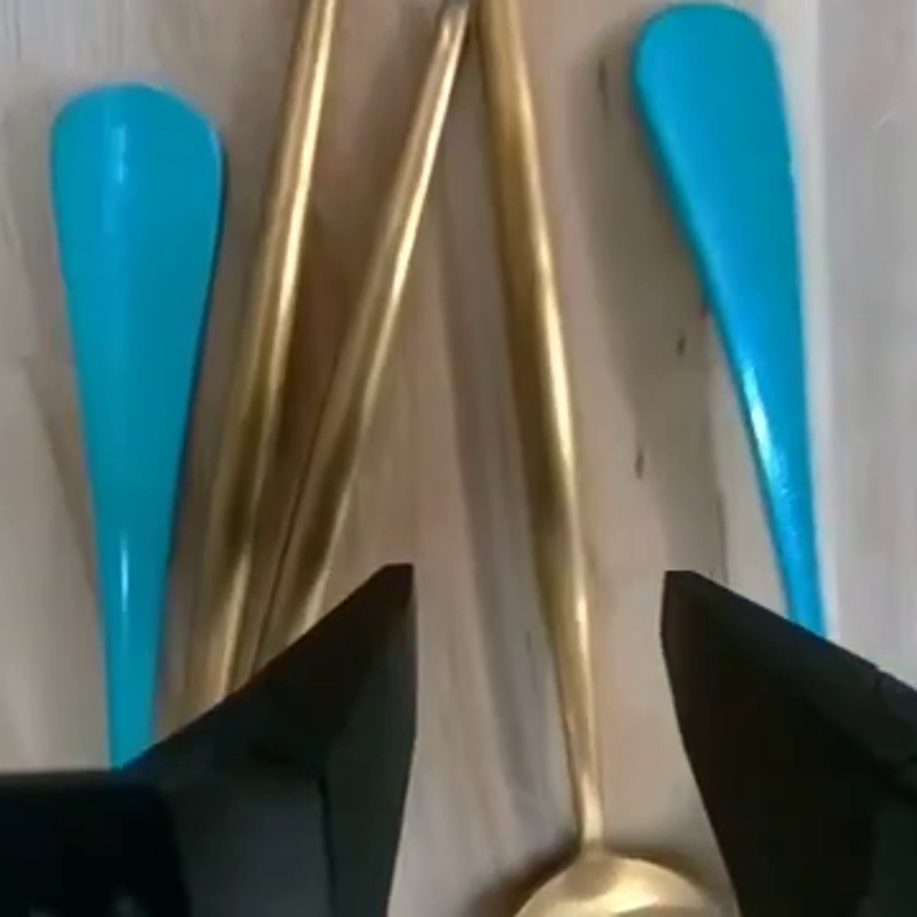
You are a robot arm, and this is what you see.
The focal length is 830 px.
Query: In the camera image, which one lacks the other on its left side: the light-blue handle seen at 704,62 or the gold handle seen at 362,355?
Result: the gold handle
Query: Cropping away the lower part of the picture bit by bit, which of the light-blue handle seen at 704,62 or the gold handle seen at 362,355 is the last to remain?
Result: the light-blue handle
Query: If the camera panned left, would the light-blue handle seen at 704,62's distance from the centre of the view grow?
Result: yes
